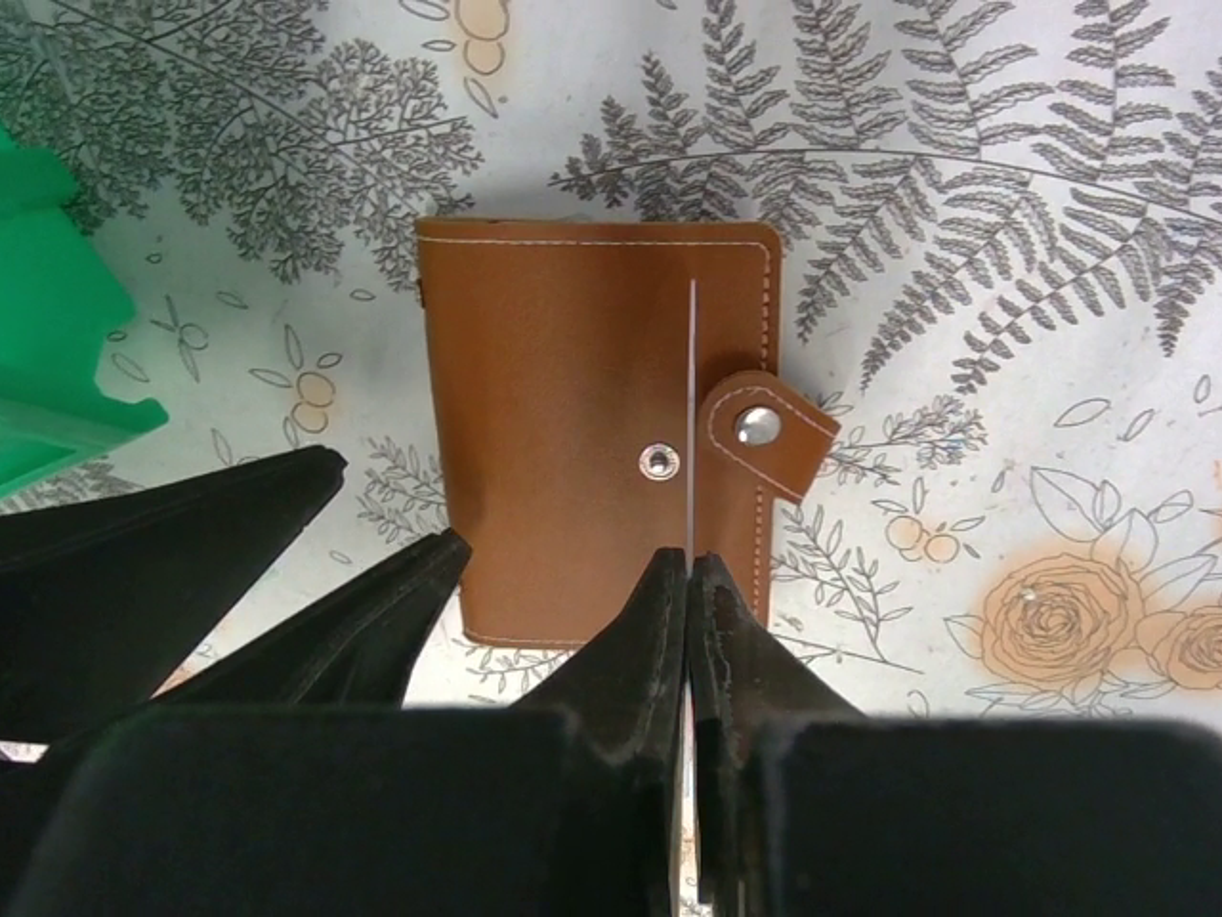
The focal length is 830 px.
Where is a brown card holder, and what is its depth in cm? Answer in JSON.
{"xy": [554, 297], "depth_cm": 17.1}
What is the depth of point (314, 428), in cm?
20.7
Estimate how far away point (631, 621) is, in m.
0.11
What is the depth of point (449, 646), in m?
0.23
